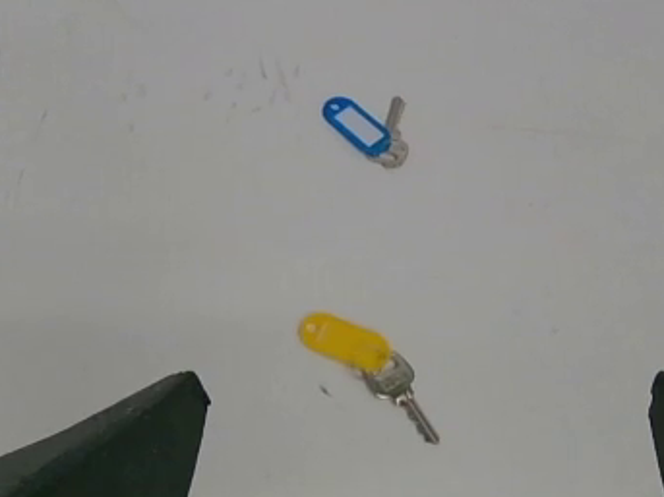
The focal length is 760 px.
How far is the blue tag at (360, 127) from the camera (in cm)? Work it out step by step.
Actual size ≈ 4.6 cm
Opposite edges: (329, 100), (384, 149)
Apparent size = √((384 − 329)² + (149 − 100)²) = 74 px
Depth = focal length × actual size / apparent size = 760 × 4.6 / 74 = 47.2 cm
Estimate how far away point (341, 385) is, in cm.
38.6
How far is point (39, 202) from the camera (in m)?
0.389
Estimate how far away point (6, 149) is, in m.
0.396
